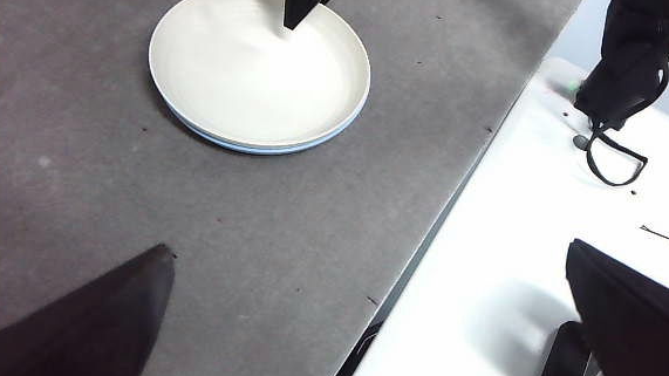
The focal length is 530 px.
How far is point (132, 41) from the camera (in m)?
0.526
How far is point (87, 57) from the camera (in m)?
0.503
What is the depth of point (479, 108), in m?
0.565
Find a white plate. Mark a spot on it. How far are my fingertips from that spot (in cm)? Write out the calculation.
Where the fingertips would meet: at (376, 256), depth ≈ 12.3 cm
White plate: at (258, 86), depth ≈ 51.4 cm
Forward = object depth - fingertip depth = 51.4 - 12.3 = 39.1 cm
Right of the fingertips ≈ -11.1 cm
Down from the fingertips ≈ -7.1 cm
Straight-line distance = √(forward² + right² + down²) = √(39.1² + (-11.1)² + (-7.1)²) = 41.3 cm
